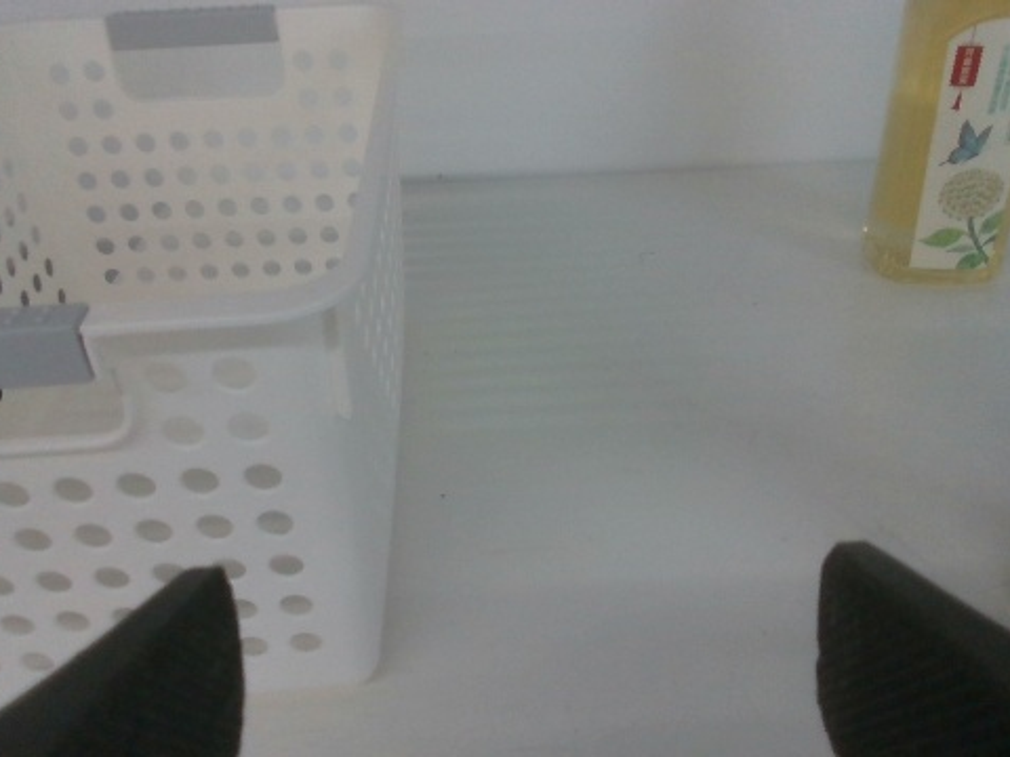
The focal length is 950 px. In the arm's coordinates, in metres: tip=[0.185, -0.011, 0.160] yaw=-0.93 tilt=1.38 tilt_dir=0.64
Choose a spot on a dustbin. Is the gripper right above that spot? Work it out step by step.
Dustbin: pixel (289, 400)
Where the gripper would land: below the image
Error right in the image ≈ -0.054 m
Error up in the image ≈ 0.100 m
Image right, in the arm's axes = (cos(yaw), sin(yaw)) = (cos(-0.93), sin(-0.93)) = (0.598, -0.802)
Image up, in the arm's axes = (-sin(yaw), cos(yaw)) = (0.802, 0.598)
Move = error right · image right + error up · image up = -0.054 · (0.598, -0.802) + 0.100 · (0.802, 0.598) = (0.048, 0.103) m
Target = tip + move = (0.185, -0.011) + (0.048, 0.103) = (0.233, 0.092) m
Distance to move = √(0.048² + 0.103²) = 0.114 m
Lined up (within 0.02 m)? 0.114 ≥ 0.02, so no
